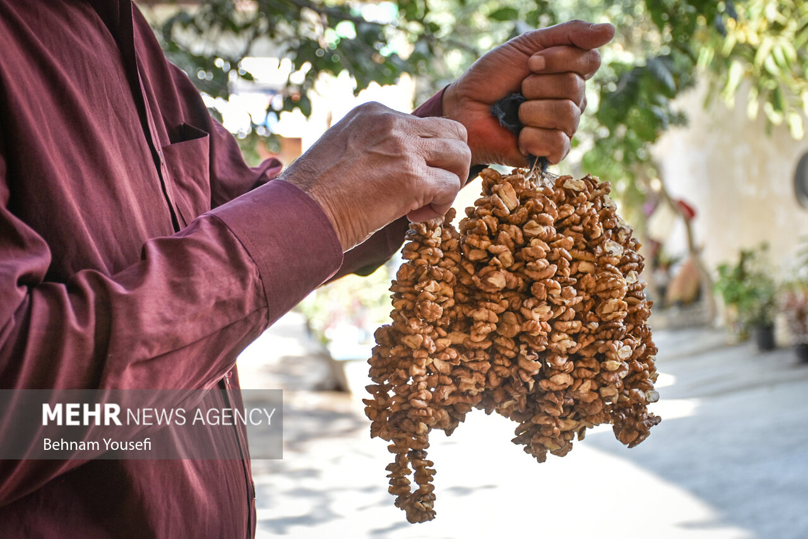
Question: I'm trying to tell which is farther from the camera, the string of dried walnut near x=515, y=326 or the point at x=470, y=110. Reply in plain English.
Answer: Of the string of dried walnut near x=515, y=326 and the point at x=470, y=110, the more distant from the viewpoint is the point at x=470, y=110.

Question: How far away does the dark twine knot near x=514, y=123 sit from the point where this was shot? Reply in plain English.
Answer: The camera is separated from the dark twine knot near x=514, y=123 by 44.8 inches.

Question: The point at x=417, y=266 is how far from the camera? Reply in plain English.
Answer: From the viewpoint of this photo, the point at x=417, y=266 is 39.2 inches away.

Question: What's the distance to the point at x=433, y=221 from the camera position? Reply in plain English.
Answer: The depth of the point at x=433, y=221 is 39.7 inches.

